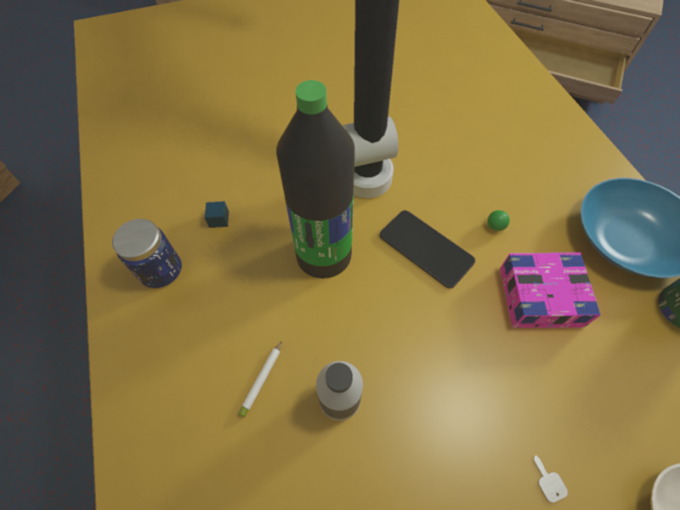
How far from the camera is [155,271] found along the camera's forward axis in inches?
24.12

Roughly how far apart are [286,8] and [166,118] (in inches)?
16.49

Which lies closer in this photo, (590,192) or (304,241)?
(304,241)

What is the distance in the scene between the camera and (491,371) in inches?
23.20

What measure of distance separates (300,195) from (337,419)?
11.29 inches

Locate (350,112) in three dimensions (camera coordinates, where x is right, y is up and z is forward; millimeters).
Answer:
(21, 277, 843)

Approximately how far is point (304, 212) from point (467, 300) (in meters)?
0.288

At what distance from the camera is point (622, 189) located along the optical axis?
0.710m

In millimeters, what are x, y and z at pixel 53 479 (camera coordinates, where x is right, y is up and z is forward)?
(-821, -645, 1243)

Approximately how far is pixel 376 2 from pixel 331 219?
246 millimetres

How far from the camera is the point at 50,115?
199.4 cm

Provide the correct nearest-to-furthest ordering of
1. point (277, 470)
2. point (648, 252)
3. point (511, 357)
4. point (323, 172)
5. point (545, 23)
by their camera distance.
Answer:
1. point (323, 172)
2. point (277, 470)
3. point (511, 357)
4. point (648, 252)
5. point (545, 23)

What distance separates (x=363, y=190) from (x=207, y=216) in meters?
0.254

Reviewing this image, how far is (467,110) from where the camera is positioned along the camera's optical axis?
2.765 feet

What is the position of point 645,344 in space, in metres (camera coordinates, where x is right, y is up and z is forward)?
(0.428, -0.126, 0.606)

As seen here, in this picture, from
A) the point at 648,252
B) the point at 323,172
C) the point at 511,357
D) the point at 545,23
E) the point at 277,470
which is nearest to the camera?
the point at 323,172

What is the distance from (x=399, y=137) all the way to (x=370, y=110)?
0.224 metres

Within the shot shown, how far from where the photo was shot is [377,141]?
25.53 inches

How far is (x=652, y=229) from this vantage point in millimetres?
697

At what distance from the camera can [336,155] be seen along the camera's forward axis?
0.455m

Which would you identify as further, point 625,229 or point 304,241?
point 625,229

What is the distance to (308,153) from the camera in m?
0.446

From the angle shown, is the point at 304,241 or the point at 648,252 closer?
the point at 304,241
